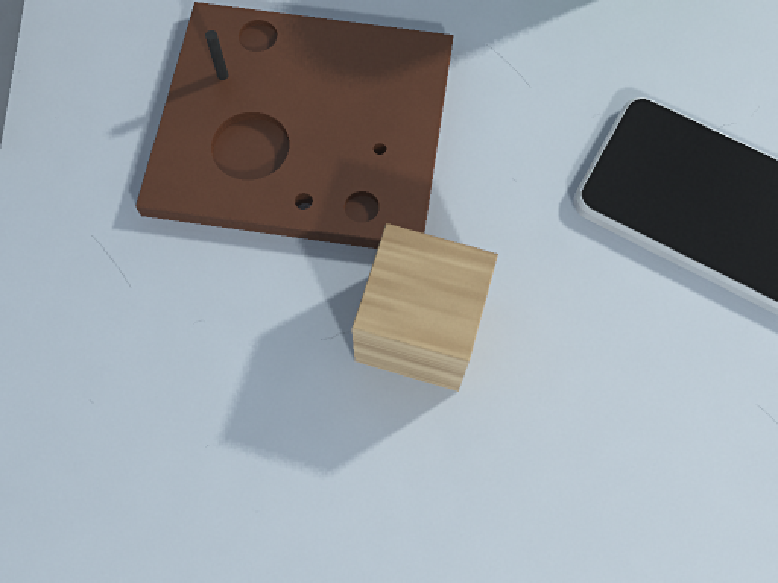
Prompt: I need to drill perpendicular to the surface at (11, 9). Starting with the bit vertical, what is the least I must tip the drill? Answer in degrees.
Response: 90

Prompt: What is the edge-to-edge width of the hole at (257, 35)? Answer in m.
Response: 0.019

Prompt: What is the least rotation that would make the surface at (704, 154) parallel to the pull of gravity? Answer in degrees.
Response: 90

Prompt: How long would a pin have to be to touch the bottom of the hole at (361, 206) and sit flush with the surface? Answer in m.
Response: 0.004

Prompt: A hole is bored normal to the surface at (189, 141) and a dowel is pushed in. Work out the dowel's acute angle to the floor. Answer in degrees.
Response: 90

